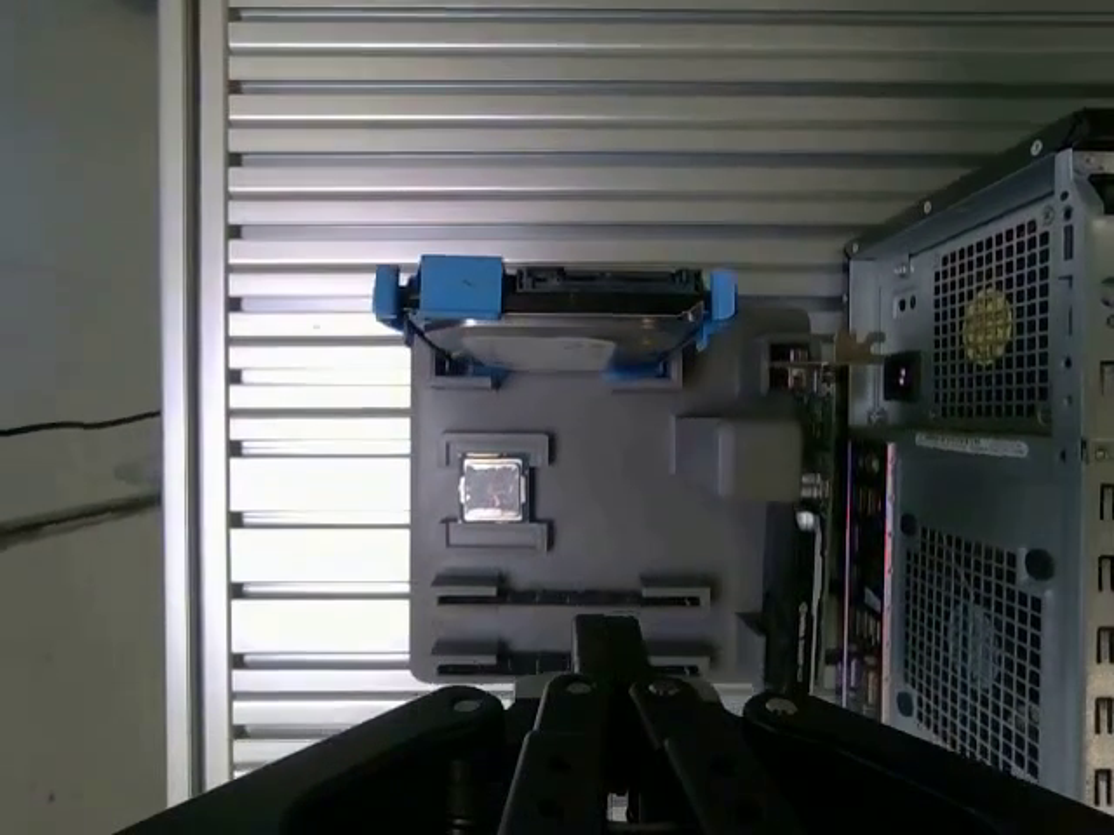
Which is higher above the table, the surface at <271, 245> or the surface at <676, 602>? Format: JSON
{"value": "surface at <676, 602>"}
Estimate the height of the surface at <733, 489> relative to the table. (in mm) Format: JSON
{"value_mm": 142}
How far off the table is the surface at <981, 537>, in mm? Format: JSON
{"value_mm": 123}
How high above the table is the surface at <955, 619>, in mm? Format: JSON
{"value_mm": 105}
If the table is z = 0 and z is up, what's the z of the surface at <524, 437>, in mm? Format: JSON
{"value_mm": 18}
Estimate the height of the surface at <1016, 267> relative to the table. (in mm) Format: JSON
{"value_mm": 120}
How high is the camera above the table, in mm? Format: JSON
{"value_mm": 377}
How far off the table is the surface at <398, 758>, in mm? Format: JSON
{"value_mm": 286}
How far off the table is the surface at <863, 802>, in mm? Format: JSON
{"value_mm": 286}
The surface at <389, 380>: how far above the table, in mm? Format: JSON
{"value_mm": 0}
